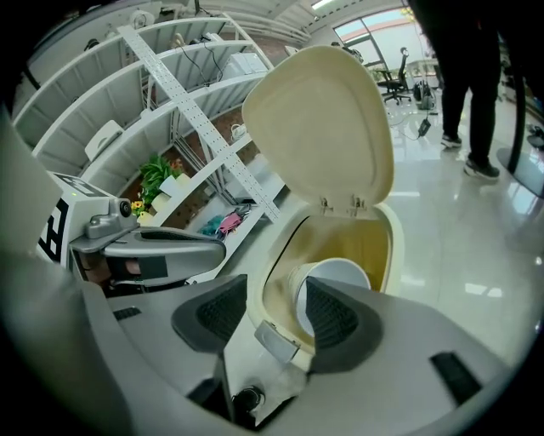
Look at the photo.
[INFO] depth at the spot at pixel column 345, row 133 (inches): 5
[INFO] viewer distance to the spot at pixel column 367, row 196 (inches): 7
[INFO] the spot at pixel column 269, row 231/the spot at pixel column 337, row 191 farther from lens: spot at pixel column 269, row 231
